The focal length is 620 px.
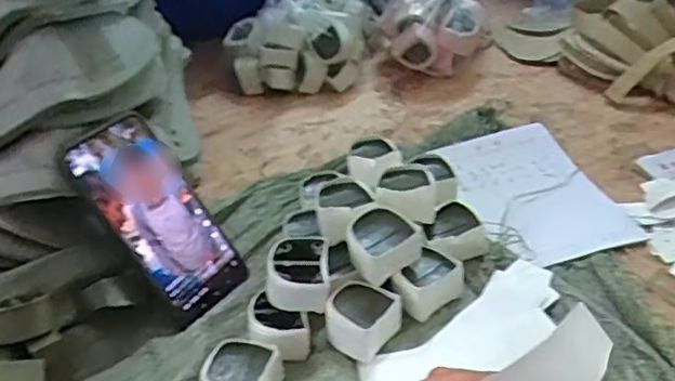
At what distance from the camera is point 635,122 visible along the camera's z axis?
670 mm

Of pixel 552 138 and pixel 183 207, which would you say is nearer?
pixel 183 207

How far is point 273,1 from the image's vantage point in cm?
79.9

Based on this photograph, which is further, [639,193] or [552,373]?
[639,193]

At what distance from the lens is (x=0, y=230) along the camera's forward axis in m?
0.460

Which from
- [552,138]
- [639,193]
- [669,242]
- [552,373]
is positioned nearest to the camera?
[552,373]

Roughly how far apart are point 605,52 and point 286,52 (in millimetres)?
375

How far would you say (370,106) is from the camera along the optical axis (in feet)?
2.501

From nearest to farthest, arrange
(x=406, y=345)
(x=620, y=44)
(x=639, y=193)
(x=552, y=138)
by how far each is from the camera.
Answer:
(x=406, y=345) < (x=639, y=193) < (x=552, y=138) < (x=620, y=44)

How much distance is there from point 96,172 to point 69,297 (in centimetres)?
10.3

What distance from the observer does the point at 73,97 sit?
1.483 feet

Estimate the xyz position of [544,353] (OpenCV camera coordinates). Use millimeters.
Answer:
(105, 83, 316)

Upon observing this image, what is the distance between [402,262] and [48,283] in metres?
0.262

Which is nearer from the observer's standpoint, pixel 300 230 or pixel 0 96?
pixel 0 96

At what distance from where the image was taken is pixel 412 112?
0.734 m

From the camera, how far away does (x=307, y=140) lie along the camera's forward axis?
0.694 meters

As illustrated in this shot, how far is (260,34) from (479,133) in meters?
0.302

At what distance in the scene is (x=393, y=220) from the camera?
0.471 metres

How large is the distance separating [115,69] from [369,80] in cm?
37.8

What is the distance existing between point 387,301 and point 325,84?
1.277 feet

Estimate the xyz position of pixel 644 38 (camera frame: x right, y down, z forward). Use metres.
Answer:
(0.365, -0.181, 0.740)

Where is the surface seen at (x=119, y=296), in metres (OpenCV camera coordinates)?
(-0.160, 0.077, 0.455)

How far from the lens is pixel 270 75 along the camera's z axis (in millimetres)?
768
